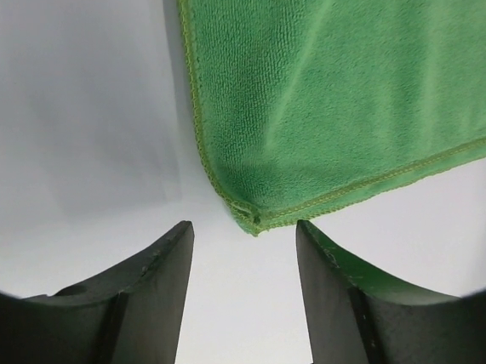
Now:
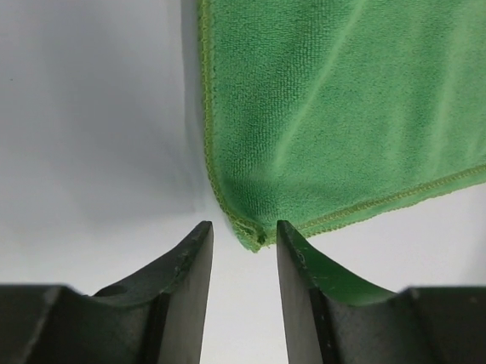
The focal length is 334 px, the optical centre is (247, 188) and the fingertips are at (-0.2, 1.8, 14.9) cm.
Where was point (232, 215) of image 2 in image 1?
[227, 198]
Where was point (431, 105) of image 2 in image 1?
[417, 81]
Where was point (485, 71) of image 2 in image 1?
[469, 44]
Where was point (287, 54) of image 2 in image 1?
[265, 41]
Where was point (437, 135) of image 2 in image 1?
[426, 111]
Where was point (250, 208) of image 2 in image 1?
[245, 192]
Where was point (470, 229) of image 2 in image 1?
[475, 206]
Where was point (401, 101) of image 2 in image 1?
[385, 79]
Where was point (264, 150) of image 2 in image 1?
[252, 134]
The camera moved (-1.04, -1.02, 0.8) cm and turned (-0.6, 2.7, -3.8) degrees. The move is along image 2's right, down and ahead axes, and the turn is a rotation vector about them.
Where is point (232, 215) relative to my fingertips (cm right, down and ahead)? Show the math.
In image 1: (227, 198)
Lens distortion: small
Corrected for the turn = (227, 198) rotated by (0.6, -2.7, 3.8) degrees = (211, 193)
Disparity in y = 193 - 215 = -22 px
Pixels from centre = 193 - 188 = 5 px
Depth = (focal length * move down - pixels from centre * move ahead) / disparity = (334 * (-1.02) - 5 * 0.8) / (-22) = (-340.68 - 4) / (-22) = -344.68 / (-22) = 15.7 cm
Right of the camera = (x - centre x) * depth / focal length = (232 - 247) * 15.7 / 334 = -0.7 cm
Down from the camera = (y - centre y) * depth / focal length = (215 - 188) * 15.7 / 334 = 1.3 cm
Offset = (right, down, depth) - fingertips = (-0.7, 1.3, 15.7) - (-0.2, 1.8, 14.9) = (-0.5, -0.5, 0.8) cm
Would closing now pinch that exact spot? maybe
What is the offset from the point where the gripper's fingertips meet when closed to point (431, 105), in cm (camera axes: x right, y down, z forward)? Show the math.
In image 1: (417, 81)
Lens distortion: small
Corrected for the turn = (417, 81) rotated by (0.6, -2.7, 3.8) degrees = (405, 90)
Disparity in x = 405 - 431 = -26 px
Pixels from centre = 405 - 247 = 158 px
Depth = (focal length * move right - pixels from centre * move ahead) / disparity = (334 * (-1.04) - 158 * 0.8) / (-26) = (-347.36 - 126.4) / (-26) = -473.76 / (-26) = 18.2 cm
Right of the camera ~ 10.2 cm
Down from the camera ~ -4.6 cm
Offset = (right, down, depth) - fingertips = (10.2, -4.6, 18.2) - (-0.2, 1.8, 14.9) = (10.4, -6.4, 3.3) cm
Would closing now pinch that exact spot? no
